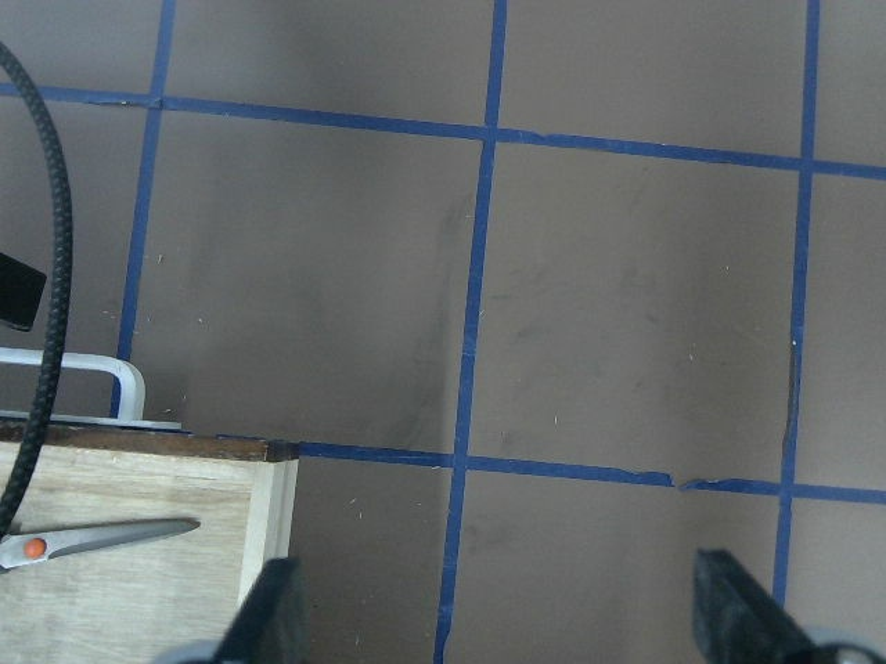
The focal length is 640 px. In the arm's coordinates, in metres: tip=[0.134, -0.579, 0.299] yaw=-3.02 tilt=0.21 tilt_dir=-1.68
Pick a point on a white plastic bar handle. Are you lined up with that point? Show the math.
White plastic bar handle: pixel (130, 379)
Where the gripper would land: (447, 458)
Offset right in the picture ≈ -0.159 m
Offset up in the picture ≈ 0.055 m
Picture right, in the arm's axes = (cos(yaw), sin(yaw)) = (cos(-3.02), sin(-3.02)) = (-0.993, -0.121)
Picture up, in the arm's axes = (-sin(yaw), cos(yaw)) = (0.121, -0.993)
Move = offset right * picture right + offset up * picture up = -0.159 * (-0.993, -0.121) + 0.055 * (0.121, -0.993) = (0.165, -0.035) m
Goal = tip + move = (0.134, -0.579) + (0.165, -0.035) = (0.299, -0.614) m
Length of the move = sqrt(0.165^2 + (-0.035)^2) = 0.169 m
Lined up (within 0.02 m)? 0.169 >= 0.02, so no
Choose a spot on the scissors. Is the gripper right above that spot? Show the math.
Scissors: pixel (35, 547)
Where the gripper would land: (447, 458)
Offset right in the picture ≈ -0.217 m
Offset up in the picture ≈ -0.029 m
Picture right, in the arm's axes = (cos(yaw), sin(yaw)) = (cos(-3.02), sin(-3.02)) = (-0.993, -0.121)
Picture up, in the arm's axes = (-sin(yaw), cos(yaw)) = (0.121, -0.993)
Move = offset right * picture right + offset up * picture up = -0.217 * (-0.993, -0.121) + (-0.029) * (0.121, -0.993) = (0.212, 0.055) m
Goal = tip + move = (0.134, -0.579) + (0.212, 0.055) = (0.346, -0.524) m
Length of the move = sqrt(0.212^2 + 0.055^2) = 0.219 m
Lined up (within 0.02 m)? 0.219 >= 0.02, so no
